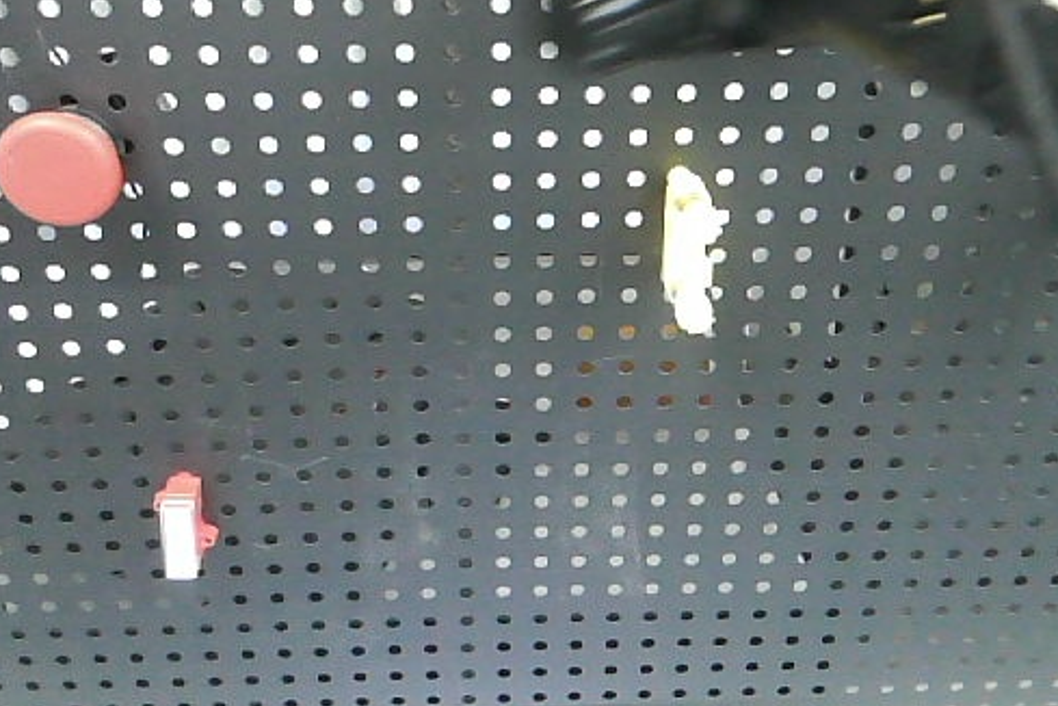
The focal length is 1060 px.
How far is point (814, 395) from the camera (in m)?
0.417
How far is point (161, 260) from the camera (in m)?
0.379
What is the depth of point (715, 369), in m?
0.409
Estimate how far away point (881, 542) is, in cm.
45.1
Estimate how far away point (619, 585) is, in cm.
45.5
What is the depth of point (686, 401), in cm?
41.5
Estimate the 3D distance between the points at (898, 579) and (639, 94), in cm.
25.1
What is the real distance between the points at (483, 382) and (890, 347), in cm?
15.7
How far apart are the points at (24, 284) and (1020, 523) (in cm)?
40.8
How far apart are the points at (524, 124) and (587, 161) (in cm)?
2.6
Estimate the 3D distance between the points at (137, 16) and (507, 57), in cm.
12.0
